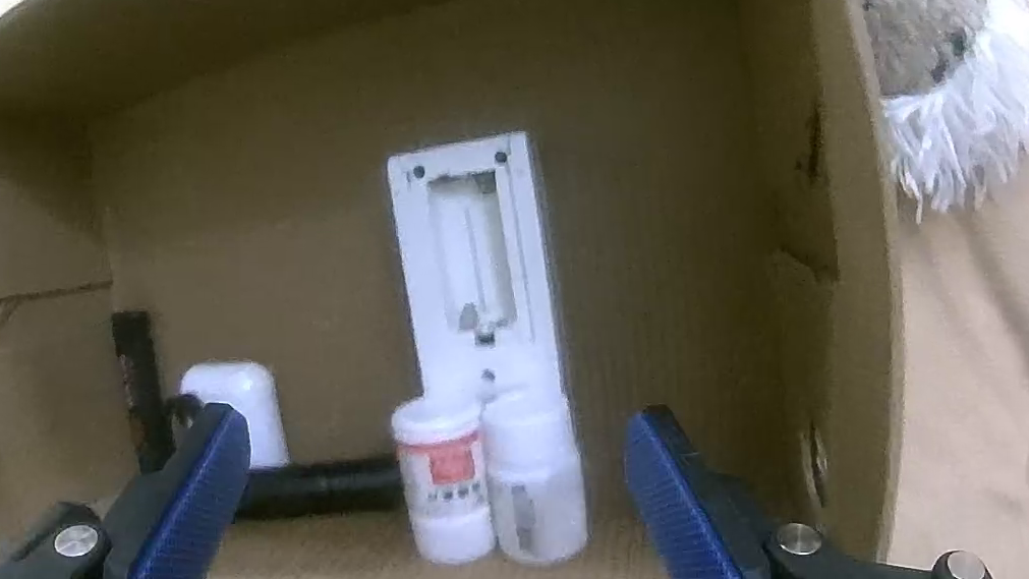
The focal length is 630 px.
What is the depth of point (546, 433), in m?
0.156
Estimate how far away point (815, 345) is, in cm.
12.2
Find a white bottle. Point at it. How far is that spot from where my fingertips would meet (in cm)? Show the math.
Where the fingertips would meet: at (439, 427), depth ≈ 12.9 cm
White bottle: at (534, 463), depth ≈ 15.2 cm
Ahead = object depth - fingertip depth = 15.2 - 12.9 = 2.3 cm
Right of the fingertips ≈ 2.4 cm
Down from the fingertips ≈ 1.7 cm
Straight-line distance = sqrt(ahead^2 + right^2 + down^2) = sqrt(2.3^2 + 2.4^2 + 1.7^2) = 3.7 cm
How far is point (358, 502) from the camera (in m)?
0.194
